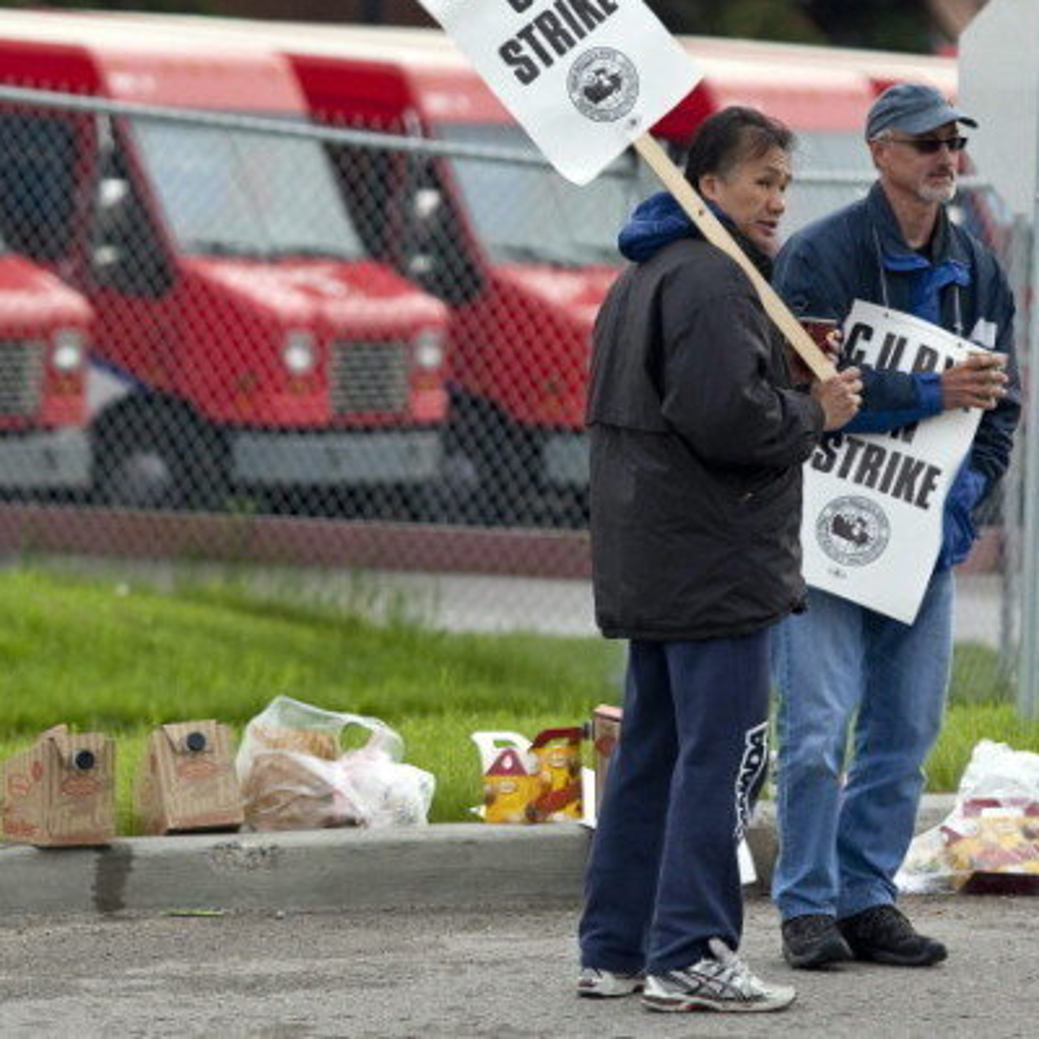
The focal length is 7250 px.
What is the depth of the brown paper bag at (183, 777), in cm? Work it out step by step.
Opposite edges: (190, 721), (190, 834)
True span ≈ 28.1 cm
Span in pixels = 834 - 721 = 113 px
Distance from the camera = focal length · true span / span in pixels = 7250 · 28.1 / 113 = 1802.9 cm
